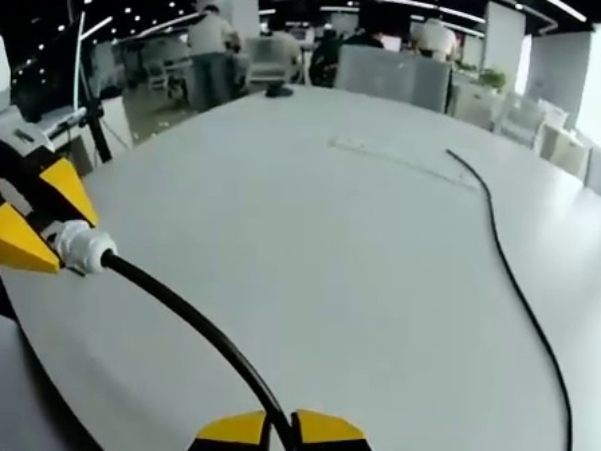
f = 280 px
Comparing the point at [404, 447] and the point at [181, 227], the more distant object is the point at [181, 227].
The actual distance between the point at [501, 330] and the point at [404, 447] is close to 159 millimetres.
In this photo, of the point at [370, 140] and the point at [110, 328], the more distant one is the point at [370, 140].
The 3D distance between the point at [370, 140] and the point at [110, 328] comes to 571 millimetres.
